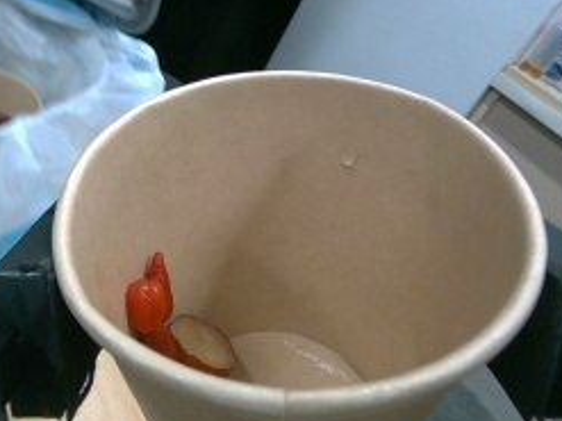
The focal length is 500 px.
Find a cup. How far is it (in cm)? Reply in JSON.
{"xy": [331, 205], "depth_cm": 12.6}
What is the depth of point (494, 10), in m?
1.252
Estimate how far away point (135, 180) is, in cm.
9.5
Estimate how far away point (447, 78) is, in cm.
137.3
